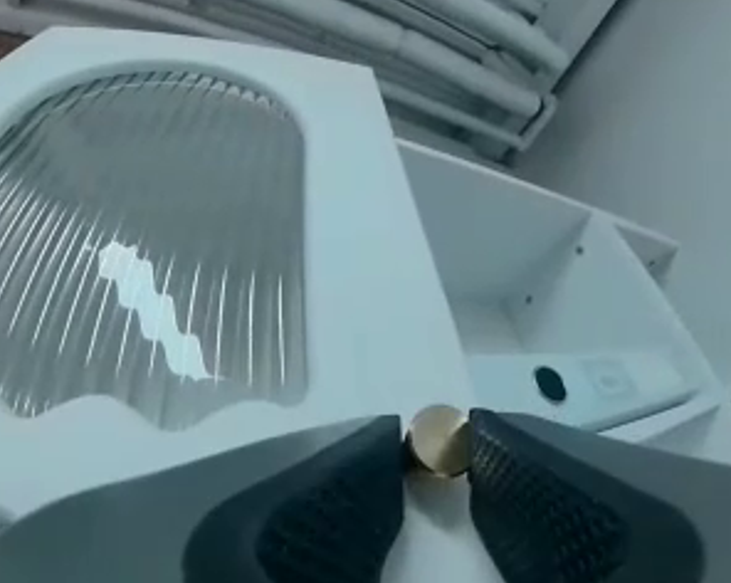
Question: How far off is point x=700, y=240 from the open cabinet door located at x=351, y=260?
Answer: approx. 38.8 in

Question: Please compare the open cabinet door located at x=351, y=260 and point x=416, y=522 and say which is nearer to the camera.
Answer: point x=416, y=522

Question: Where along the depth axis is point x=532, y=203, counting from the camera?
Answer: approx. 18.7 in

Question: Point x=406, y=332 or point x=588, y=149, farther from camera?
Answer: point x=588, y=149

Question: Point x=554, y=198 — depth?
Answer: approx. 18.7 in

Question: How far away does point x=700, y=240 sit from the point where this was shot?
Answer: approx. 27.0 in

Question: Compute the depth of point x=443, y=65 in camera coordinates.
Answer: approx. 33.9 in

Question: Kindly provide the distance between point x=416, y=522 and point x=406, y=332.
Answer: approx. 2.5 in

